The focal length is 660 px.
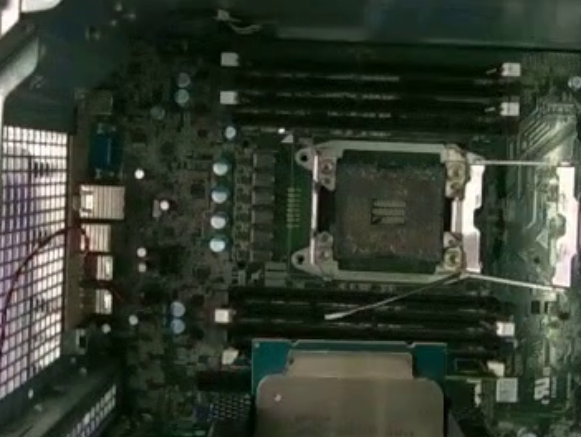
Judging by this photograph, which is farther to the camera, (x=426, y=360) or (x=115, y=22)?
(x=115, y=22)

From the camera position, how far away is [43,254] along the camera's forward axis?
305 mm

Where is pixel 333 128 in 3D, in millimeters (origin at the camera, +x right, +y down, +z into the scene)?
(23, -49, 353)

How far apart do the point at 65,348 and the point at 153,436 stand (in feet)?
0.218

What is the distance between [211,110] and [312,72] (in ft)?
0.192

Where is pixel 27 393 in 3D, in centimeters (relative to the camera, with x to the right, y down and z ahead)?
(-11.5, 7.6, 29.6)

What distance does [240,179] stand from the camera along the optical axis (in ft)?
1.175

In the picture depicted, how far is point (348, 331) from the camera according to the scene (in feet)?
1.175

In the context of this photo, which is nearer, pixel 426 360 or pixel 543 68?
pixel 426 360

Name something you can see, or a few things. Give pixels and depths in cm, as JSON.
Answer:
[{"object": "green motherboard", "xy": [196, 206], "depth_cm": 36.1}]

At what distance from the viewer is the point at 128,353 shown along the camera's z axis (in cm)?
37.0

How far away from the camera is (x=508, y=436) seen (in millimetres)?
364

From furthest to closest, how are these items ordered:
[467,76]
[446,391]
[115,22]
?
[467,76]
[115,22]
[446,391]

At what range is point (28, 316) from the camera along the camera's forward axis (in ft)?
0.962

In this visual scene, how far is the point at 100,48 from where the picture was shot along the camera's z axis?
0.936 feet

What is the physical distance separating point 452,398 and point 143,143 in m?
0.252

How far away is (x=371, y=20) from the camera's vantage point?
285mm

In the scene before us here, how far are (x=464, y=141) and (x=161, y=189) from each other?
16.6cm
